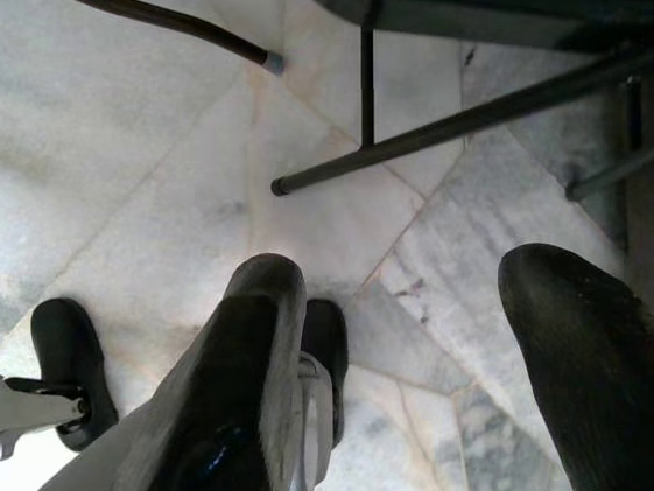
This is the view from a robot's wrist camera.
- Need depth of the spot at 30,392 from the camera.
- 0.529m
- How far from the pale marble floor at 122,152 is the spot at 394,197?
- 0.371m
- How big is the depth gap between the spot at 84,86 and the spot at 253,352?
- 0.573m
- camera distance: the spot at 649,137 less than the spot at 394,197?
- yes
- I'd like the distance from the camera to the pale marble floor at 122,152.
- 0.635m
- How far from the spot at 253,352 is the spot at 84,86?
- 0.690m
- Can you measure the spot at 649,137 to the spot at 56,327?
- 0.742m
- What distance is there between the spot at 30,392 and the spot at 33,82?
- 0.399m
